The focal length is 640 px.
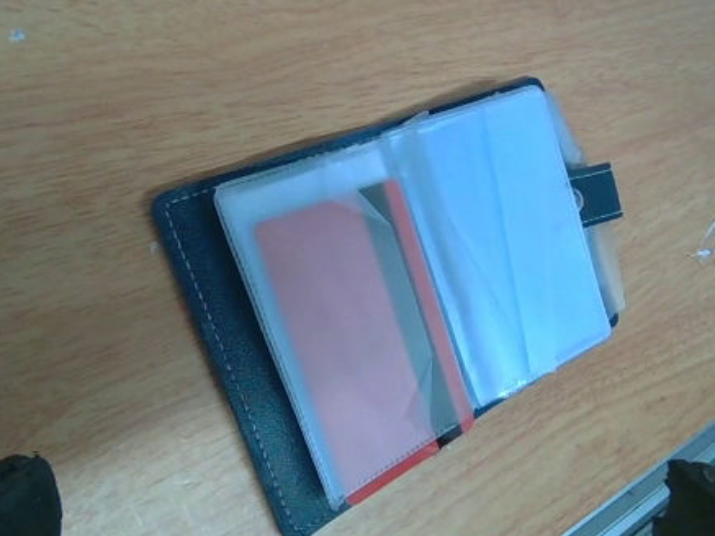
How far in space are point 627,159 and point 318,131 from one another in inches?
5.90

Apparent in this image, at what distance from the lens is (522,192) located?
21.8 centimetres

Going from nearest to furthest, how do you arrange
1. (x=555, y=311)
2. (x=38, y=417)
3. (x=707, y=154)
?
(x=38, y=417), (x=555, y=311), (x=707, y=154)

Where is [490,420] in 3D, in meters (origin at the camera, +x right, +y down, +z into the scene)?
(0.046, 0.053, 0.223)

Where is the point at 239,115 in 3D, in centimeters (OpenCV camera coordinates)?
(-3.4, -4.4, 18.4)

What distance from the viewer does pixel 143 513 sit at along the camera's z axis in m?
0.16

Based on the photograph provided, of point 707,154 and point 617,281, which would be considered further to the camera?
point 707,154

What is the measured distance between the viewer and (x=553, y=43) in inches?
10.08

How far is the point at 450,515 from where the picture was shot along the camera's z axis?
211 mm

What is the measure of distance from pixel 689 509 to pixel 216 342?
119 millimetres

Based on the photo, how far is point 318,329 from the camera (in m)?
0.18

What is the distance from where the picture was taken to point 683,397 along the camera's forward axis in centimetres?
28.3

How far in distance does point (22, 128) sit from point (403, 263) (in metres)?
0.11

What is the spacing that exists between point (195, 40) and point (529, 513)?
0.19m

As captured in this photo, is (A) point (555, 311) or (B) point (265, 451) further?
(A) point (555, 311)

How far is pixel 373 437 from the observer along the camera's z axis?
0.19 metres

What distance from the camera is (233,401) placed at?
0.17 meters

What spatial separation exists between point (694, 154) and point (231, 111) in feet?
0.75

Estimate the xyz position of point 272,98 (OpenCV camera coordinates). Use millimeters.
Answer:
(-25, -50, 190)

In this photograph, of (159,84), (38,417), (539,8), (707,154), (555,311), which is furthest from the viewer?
(707,154)

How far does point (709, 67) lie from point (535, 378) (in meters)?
0.20

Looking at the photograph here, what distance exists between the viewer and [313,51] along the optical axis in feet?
0.65
